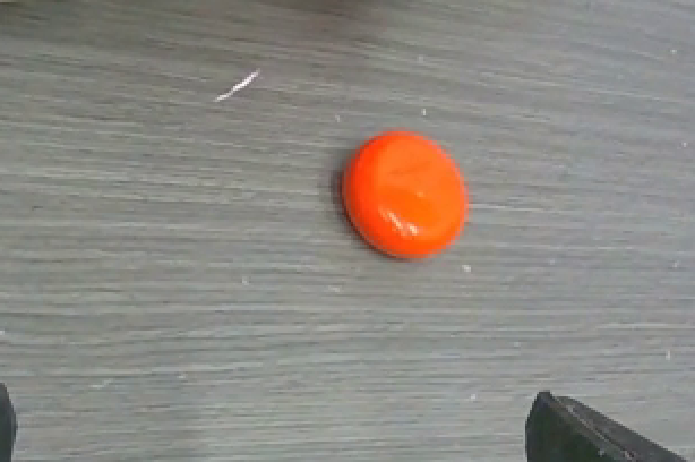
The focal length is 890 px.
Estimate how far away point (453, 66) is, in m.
0.39
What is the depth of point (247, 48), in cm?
34.5
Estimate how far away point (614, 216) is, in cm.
39.5
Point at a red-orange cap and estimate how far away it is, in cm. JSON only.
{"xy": [406, 202], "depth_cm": 32.3}
